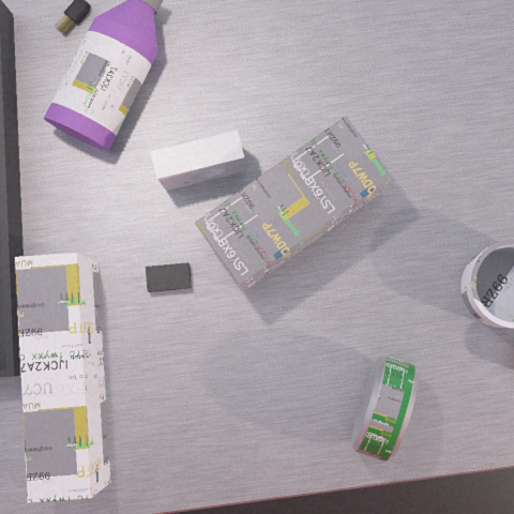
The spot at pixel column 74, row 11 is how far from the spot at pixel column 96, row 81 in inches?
3.9 inches
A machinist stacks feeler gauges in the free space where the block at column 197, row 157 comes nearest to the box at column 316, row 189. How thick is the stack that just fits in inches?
0.9 inches
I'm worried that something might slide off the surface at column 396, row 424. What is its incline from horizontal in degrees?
12°
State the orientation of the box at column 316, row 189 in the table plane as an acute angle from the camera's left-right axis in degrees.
35°
